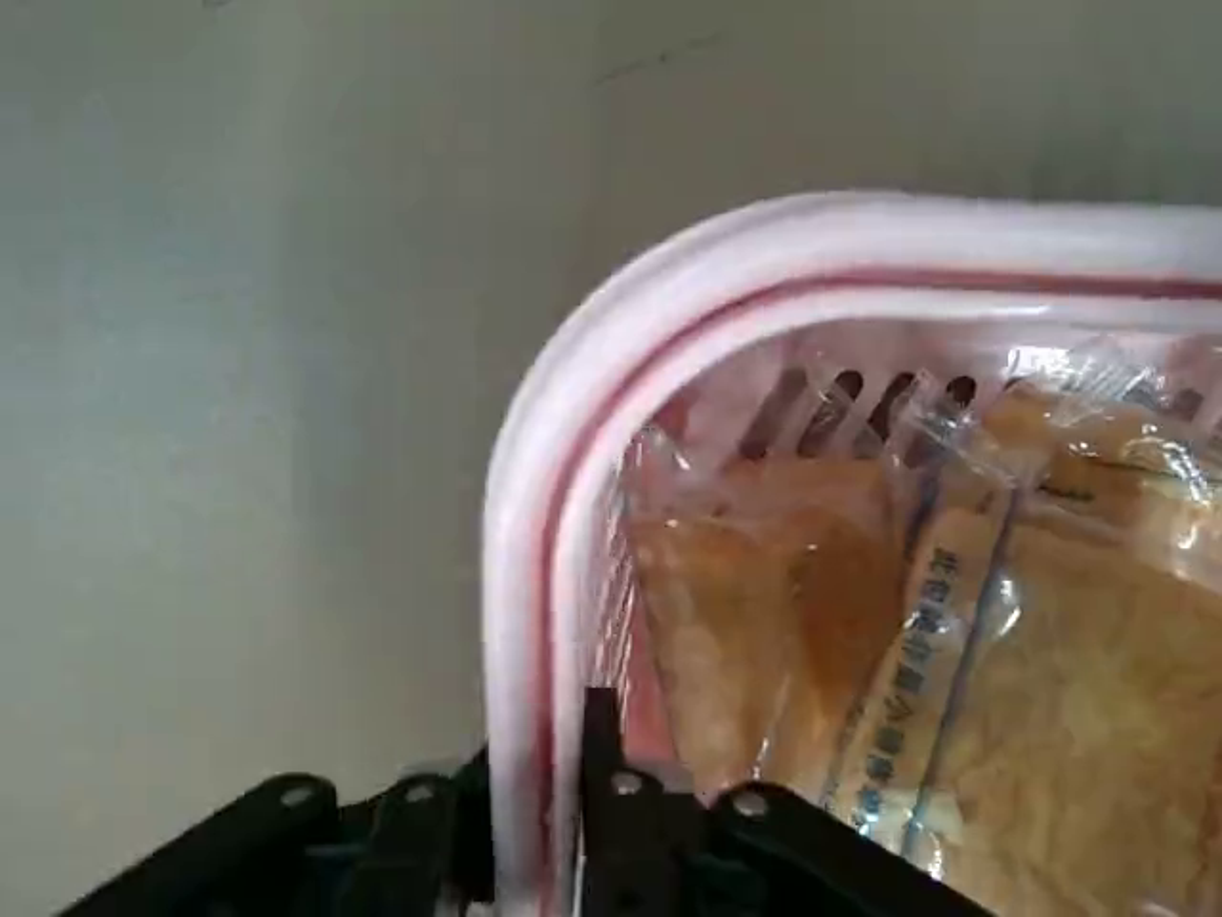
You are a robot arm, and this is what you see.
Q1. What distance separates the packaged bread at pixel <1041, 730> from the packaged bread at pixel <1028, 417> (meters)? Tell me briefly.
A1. ~0.082 m

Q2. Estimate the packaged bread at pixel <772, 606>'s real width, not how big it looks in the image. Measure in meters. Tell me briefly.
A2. Somewhere near 0.057 m.

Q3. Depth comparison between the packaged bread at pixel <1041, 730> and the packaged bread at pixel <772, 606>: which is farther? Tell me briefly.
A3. The packaged bread at pixel <772, 606>, I'd say.

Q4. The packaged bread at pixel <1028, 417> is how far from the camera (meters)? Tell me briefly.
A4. Around 0.186 m.

